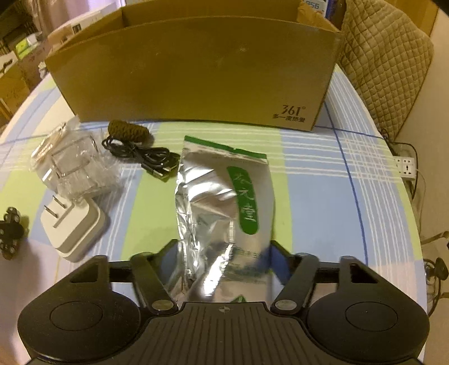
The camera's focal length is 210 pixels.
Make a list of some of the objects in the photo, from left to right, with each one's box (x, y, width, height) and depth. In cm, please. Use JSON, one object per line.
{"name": "small black object", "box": [18, 240, 411, 125], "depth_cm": 4.7}
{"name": "clear plastic bag", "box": [31, 117, 88, 83], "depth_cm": 16.8}
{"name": "white power adapter", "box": [41, 195, 64, 67], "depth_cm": 14.6}
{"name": "brown cardboard box", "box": [46, 0, 296, 130], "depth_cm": 16.2}
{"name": "small black object", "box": [102, 136, 78, 44], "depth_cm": 19.3}

